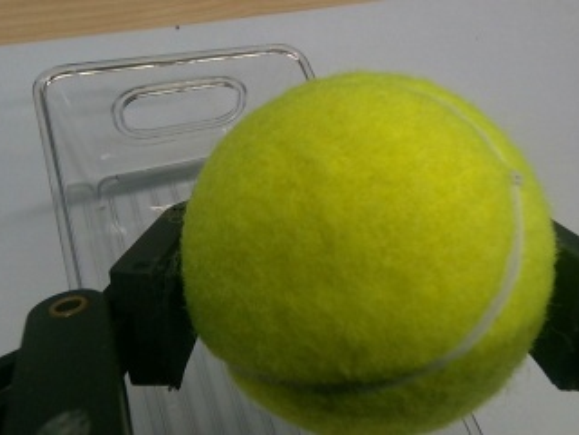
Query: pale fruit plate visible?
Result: No
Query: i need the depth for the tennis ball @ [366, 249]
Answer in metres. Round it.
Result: 0.06 m
